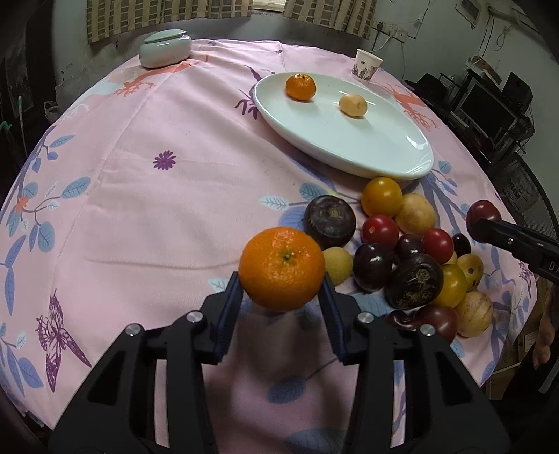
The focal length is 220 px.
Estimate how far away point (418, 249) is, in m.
0.144
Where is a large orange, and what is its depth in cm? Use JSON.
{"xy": [281, 268], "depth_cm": 9.6}
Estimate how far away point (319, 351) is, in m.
0.115
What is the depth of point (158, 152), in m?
0.189
